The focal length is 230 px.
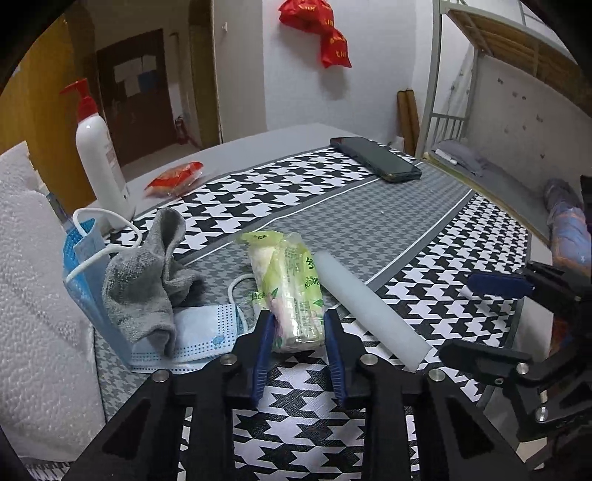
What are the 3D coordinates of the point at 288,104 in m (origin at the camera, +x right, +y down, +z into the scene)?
(-0.058, -0.905, 1.131)

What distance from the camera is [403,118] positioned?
5.566ft

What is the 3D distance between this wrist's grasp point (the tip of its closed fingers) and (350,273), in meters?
0.06

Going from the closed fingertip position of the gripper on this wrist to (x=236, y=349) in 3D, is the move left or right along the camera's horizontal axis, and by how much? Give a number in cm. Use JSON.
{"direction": "left", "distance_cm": 2.5}

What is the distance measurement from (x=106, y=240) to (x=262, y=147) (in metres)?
0.29

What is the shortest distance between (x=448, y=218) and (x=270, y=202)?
21.3 cm

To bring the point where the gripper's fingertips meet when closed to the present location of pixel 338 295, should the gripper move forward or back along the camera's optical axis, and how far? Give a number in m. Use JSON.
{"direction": "forward", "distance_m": 0.022}

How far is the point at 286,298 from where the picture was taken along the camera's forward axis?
122mm

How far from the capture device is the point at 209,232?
21.0 centimetres

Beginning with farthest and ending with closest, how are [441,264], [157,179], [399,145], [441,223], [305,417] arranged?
[399,145]
[157,179]
[441,223]
[441,264]
[305,417]

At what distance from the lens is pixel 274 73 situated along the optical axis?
3.104ft

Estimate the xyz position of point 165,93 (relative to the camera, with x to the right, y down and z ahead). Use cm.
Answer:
(-198.0, -246.4, 230.3)

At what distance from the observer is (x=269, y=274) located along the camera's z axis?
0.13m

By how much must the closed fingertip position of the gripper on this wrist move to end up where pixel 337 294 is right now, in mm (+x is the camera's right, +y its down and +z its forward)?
(27, -9, 22)

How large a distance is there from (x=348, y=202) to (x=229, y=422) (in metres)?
0.23

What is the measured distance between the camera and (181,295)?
134mm

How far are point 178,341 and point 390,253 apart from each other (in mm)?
179

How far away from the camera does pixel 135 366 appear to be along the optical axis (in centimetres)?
11.4

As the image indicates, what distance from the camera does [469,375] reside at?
0.11 meters

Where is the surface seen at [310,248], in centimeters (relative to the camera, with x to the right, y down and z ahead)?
(1.1, -0.8, 19.1)

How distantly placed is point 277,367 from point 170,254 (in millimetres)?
96

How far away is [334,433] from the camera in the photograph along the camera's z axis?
96 millimetres

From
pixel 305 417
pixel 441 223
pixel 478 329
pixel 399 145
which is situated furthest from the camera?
pixel 399 145

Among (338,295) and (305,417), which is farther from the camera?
(338,295)

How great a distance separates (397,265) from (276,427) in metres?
0.15

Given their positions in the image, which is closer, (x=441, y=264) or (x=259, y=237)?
(x=259, y=237)

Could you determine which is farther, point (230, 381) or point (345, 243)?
point (345, 243)
